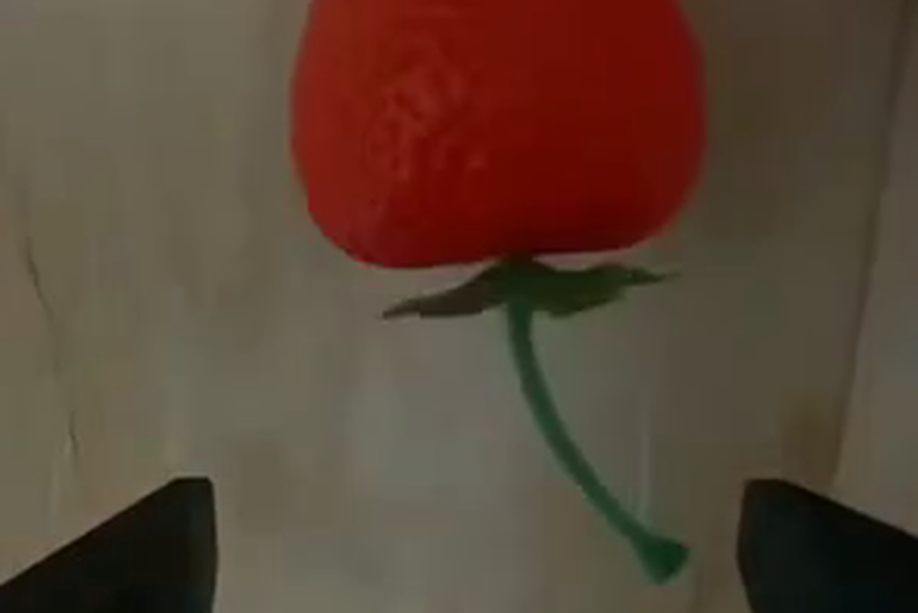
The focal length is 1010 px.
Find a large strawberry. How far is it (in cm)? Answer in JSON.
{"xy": [496, 79], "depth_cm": 8.8}
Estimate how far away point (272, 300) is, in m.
0.13
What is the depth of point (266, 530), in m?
0.15
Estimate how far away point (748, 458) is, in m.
0.14
